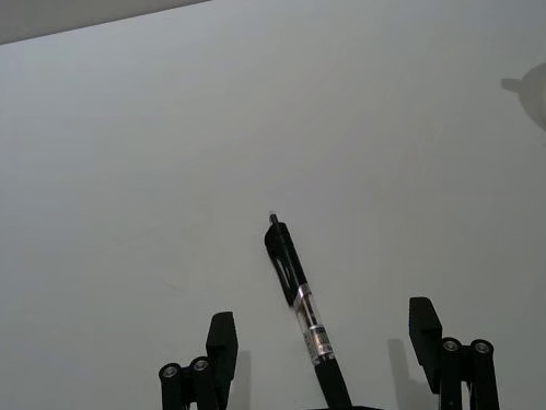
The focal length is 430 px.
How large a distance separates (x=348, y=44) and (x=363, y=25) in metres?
0.03

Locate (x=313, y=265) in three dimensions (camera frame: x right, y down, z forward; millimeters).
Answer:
(24, 35, 251)

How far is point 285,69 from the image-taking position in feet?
1.12

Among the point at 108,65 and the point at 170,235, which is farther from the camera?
the point at 108,65

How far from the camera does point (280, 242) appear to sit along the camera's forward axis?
246 mm

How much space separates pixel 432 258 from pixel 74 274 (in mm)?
208

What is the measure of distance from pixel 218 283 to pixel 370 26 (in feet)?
0.84

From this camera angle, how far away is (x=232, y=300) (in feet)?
0.81

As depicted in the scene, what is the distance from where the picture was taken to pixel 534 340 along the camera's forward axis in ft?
0.71

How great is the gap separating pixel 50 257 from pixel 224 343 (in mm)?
155

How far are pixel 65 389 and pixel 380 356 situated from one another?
161 mm

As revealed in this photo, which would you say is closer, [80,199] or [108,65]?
[80,199]

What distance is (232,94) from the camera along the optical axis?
1.086 ft

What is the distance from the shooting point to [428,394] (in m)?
0.21

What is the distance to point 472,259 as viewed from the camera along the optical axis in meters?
0.24

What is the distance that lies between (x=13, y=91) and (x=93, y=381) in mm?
239

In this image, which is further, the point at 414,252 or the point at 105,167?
the point at 105,167

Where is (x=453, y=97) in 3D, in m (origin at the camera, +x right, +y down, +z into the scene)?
(0.135, -0.080, 0.308)

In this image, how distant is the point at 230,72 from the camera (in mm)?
344

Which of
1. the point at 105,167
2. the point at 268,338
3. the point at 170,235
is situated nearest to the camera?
the point at 268,338

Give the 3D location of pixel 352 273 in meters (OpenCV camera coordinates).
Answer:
(0.046, 0.039, 0.246)

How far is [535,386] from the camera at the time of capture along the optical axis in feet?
0.68

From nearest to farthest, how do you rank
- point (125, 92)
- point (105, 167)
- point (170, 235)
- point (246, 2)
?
point (170, 235), point (105, 167), point (125, 92), point (246, 2)
